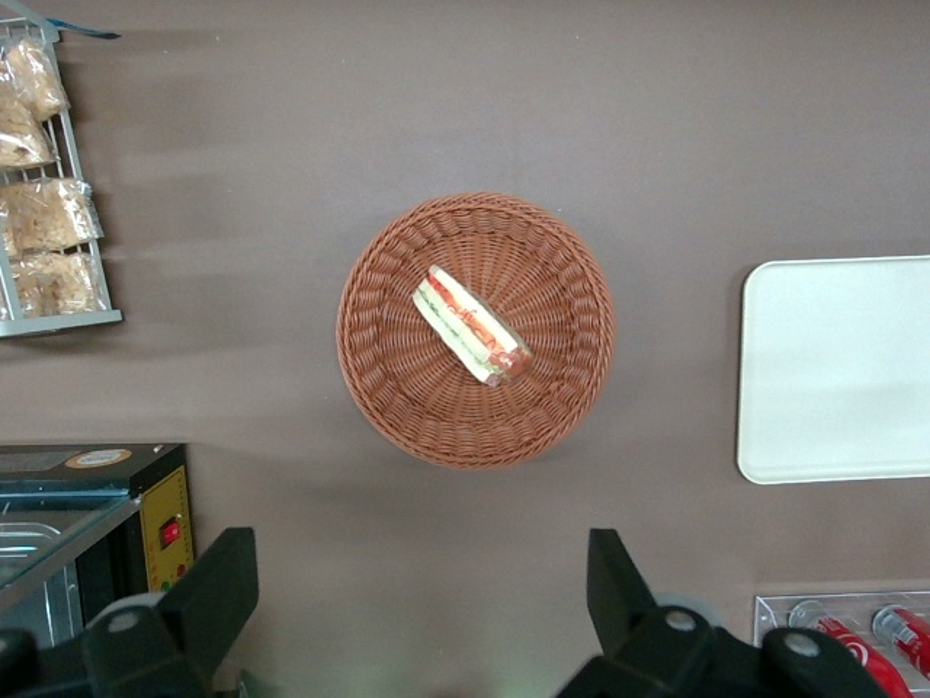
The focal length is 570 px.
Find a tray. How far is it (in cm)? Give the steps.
Pixel: (834, 371)
Edge pixels: (833, 259), (833, 479)
Apparent span = 479 − 259 = 220 px
Real span ≈ 25.7 cm
Depth = focal length × real span ÷ apparent span = 570 × 25.7 ÷ 220 = 66.6 cm
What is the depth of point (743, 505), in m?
0.669
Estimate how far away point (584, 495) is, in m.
0.660
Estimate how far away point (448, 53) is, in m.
0.583
